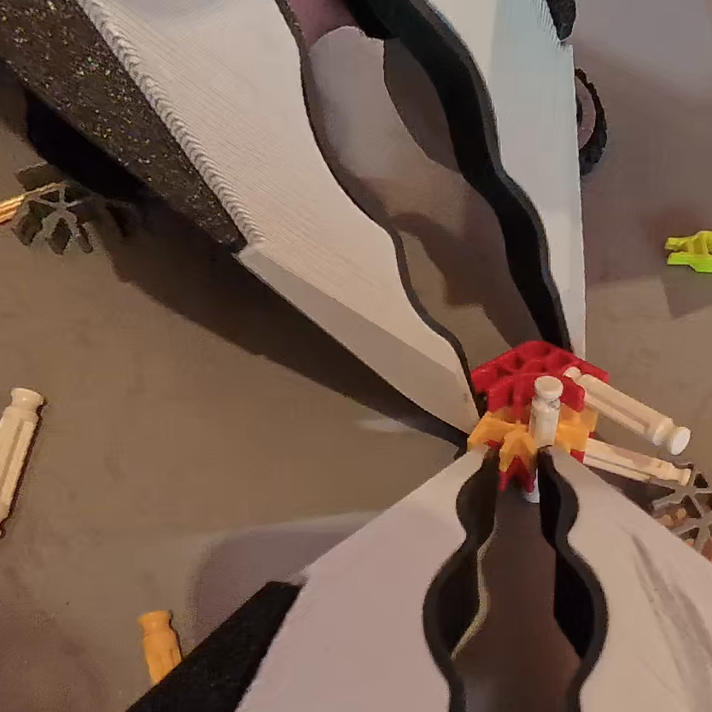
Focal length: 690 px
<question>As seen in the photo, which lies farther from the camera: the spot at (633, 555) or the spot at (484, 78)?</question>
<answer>The spot at (484, 78)</answer>
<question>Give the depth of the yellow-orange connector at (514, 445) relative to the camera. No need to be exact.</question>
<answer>144mm</answer>
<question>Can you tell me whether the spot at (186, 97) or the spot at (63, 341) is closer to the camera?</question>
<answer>The spot at (186, 97)</answer>
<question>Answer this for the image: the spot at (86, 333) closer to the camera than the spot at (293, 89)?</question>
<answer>No</answer>
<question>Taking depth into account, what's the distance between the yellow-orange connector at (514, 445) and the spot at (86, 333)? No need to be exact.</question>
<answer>105mm</answer>
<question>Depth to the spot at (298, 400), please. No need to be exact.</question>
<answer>176mm</answer>
